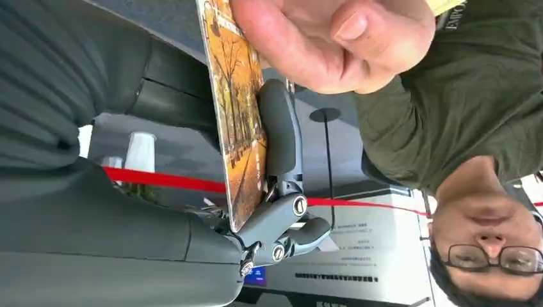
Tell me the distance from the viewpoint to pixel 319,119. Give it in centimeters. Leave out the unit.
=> 233.6
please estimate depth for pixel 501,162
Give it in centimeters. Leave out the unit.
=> 58.6
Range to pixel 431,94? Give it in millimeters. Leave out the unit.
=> 563
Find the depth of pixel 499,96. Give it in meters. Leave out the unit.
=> 0.585
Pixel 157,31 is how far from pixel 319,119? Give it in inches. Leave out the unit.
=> 55.2
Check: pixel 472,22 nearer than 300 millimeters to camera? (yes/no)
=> No.
